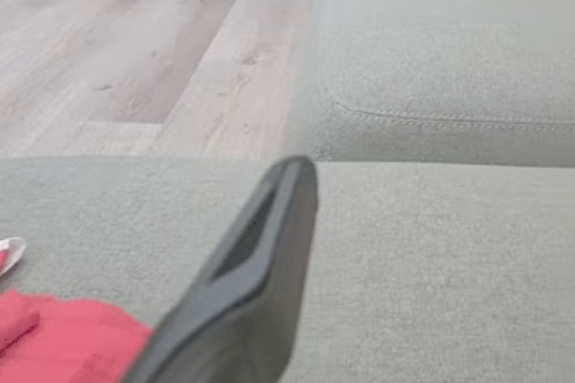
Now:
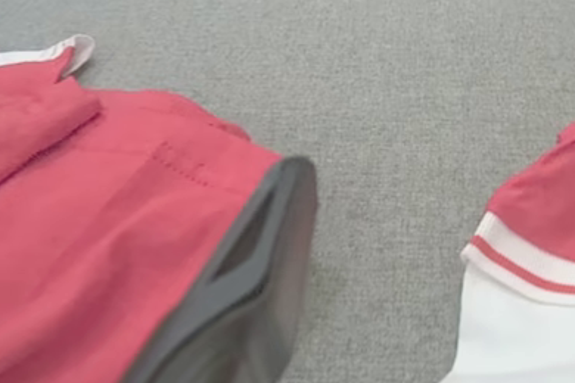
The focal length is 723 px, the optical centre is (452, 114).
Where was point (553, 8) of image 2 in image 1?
[443, 205]
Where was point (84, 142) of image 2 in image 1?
[23, 351]
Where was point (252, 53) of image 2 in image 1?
[173, 253]
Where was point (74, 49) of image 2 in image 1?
[7, 251]
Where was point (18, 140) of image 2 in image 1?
out of view
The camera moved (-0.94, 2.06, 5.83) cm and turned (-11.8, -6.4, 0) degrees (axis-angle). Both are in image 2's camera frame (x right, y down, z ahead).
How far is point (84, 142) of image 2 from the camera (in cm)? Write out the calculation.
Match in image 1: (23, 351)
Lens distortion: too large to triangulate
Estimated depth ≈ 22.0 cm
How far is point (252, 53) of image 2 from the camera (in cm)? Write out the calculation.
Match in image 1: (173, 253)
Lens distortion: small
With the camera's turn undone = (173, 253) rotated by (11.8, 6.4, 0) degrees = (266, 100)
Parallax in y = 100 − 53 = 47 px
Pixels from centre = 100 − 114 = -14 px
Depth = (focal length × move down − pixels from centre × move ahead) ÷ parallax = (723 × 2.06 − (-14) × 5.83) ÷ 47 = (1489.38 − (-81.62)) ÷ 47 = 1571 ÷ 47 = 33.4 cm
